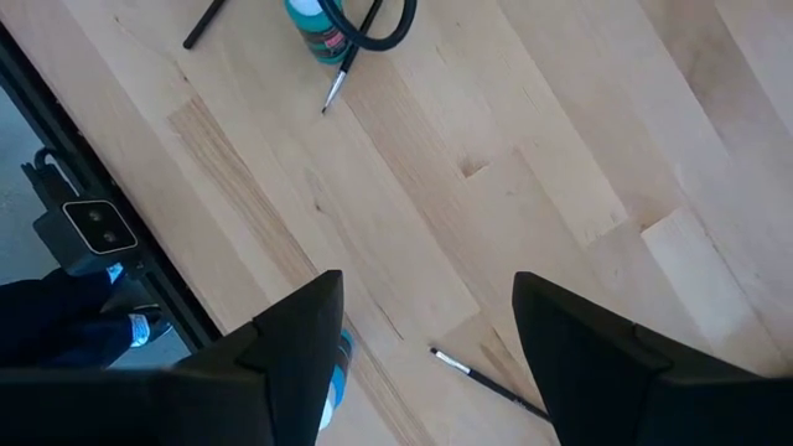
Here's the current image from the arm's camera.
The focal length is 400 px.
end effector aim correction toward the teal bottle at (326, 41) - Left: 0.057 meters, up: 0.073 meters.
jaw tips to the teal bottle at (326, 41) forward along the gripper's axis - 0.199 meters.
